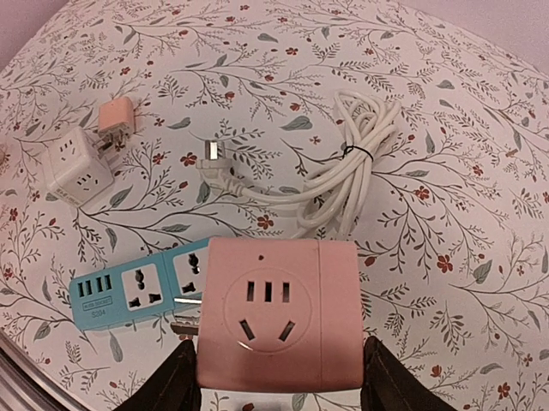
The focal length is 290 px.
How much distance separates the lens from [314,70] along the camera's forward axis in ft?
1.11

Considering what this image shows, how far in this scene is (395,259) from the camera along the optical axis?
0.827 feet

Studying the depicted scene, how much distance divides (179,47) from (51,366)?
1.421ft

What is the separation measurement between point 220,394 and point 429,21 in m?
0.60

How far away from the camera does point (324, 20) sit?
382 mm

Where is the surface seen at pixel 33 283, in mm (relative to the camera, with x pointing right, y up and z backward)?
(-270, -90, -241)

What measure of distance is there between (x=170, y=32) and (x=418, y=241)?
0.44 m

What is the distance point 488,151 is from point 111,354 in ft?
1.55

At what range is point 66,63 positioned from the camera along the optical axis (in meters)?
0.37

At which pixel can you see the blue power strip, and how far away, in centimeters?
(137, 287), 21.5 centimeters

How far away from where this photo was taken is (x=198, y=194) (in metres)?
0.28

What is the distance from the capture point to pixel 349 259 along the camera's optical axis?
10.7 centimetres

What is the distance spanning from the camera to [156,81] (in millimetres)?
337

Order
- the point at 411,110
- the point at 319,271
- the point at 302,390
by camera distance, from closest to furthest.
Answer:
the point at 302,390, the point at 319,271, the point at 411,110

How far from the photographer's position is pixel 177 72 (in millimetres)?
341

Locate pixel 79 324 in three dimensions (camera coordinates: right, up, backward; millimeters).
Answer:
(-171, -106, -201)

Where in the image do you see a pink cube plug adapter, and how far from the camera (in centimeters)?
(279, 312), 9.6 centimeters

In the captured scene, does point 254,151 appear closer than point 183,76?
Yes

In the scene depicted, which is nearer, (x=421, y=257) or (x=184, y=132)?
(x=421, y=257)
